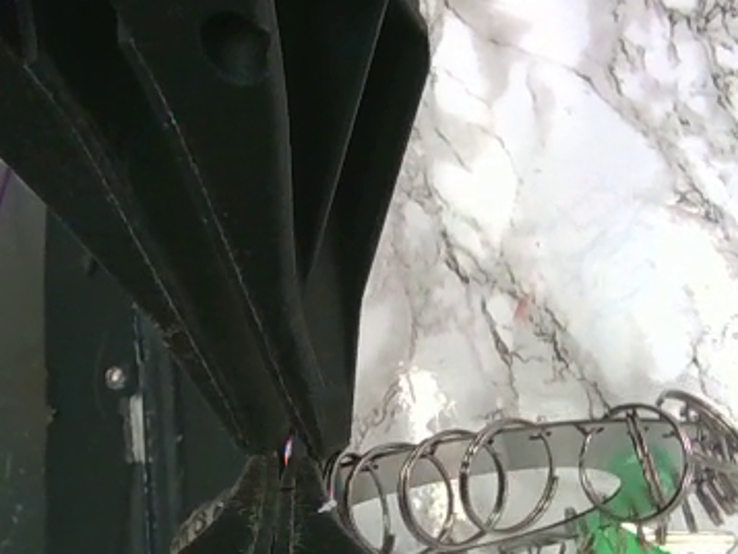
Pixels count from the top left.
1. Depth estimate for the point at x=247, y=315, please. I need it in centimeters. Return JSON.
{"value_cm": 13.6}
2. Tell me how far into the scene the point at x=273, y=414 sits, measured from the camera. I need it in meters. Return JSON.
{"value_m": 0.146}
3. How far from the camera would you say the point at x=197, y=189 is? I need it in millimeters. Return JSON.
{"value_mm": 123}
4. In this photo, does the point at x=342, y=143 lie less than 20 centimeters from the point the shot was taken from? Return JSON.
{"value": true}
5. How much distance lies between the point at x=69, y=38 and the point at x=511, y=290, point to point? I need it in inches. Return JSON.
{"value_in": 10.4}
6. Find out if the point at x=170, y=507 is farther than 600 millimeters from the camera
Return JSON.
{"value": false}
